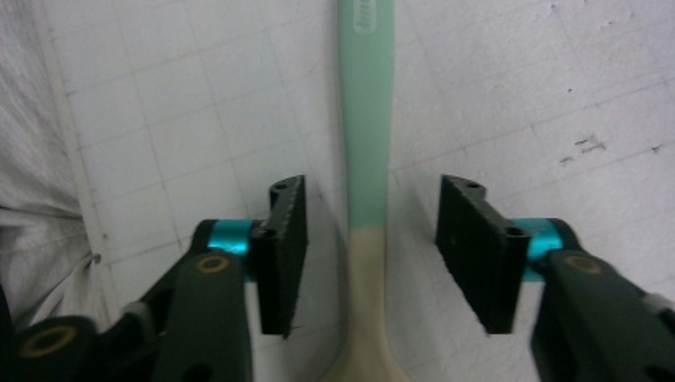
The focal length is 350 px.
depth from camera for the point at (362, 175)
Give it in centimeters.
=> Looks like 11.0cm.
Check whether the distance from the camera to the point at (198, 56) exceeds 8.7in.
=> No.
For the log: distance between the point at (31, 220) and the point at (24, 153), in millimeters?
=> Roughly 38mm.
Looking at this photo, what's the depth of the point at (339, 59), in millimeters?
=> Approximately 115mm.
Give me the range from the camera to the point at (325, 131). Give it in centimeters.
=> Around 11.3cm.
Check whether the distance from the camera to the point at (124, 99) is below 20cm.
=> Yes.
